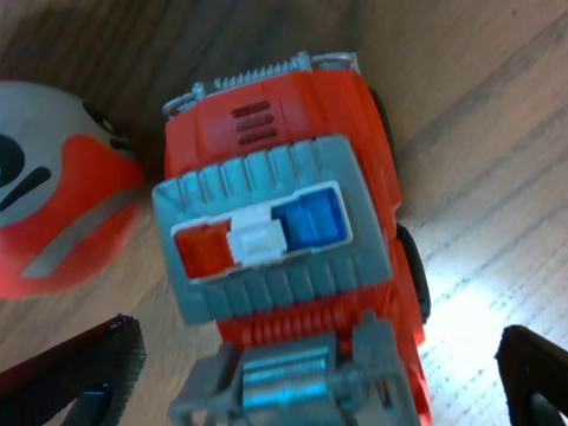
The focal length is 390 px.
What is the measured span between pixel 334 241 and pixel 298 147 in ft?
0.06

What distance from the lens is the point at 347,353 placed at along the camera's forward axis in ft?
0.23

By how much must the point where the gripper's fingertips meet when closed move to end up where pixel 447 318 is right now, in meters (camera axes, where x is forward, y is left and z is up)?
(0.046, -0.054, -0.006)

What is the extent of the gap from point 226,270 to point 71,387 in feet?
0.12

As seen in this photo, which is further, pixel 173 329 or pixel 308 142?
pixel 173 329

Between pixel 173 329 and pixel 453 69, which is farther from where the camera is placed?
pixel 173 329

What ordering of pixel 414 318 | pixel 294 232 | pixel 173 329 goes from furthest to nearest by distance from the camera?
1. pixel 173 329
2. pixel 414 318
3. pixel 294 232

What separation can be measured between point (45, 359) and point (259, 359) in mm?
39

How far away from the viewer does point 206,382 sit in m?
0.07

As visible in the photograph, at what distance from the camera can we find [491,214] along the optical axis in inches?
5.09

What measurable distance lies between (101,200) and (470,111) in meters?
0.11

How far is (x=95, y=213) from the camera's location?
10.1 cm

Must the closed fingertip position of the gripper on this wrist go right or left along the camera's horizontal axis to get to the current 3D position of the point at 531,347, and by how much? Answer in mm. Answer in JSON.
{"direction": "right", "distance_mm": 45}

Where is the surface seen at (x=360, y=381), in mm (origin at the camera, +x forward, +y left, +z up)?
(61, -12, -27)

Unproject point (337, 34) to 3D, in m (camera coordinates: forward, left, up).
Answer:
(0.121, -0.017, 0.057)

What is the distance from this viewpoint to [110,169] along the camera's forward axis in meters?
0.10

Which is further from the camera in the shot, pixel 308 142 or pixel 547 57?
pixel 547 57

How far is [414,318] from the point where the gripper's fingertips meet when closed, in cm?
2.6

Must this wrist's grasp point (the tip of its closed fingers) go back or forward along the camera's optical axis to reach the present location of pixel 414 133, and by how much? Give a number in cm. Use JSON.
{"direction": "forward", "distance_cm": 3.1}

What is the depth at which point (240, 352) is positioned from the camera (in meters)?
0.08

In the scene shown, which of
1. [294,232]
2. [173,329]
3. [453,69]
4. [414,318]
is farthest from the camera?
[173,329]

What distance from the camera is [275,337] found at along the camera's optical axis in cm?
7.3

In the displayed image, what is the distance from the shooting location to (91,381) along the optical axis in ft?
0.27

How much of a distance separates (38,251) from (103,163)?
25 mm

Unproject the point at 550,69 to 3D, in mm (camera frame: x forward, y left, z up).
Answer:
(116, -86, 47)

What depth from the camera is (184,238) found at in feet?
0.22

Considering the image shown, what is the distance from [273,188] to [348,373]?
0.109 feet
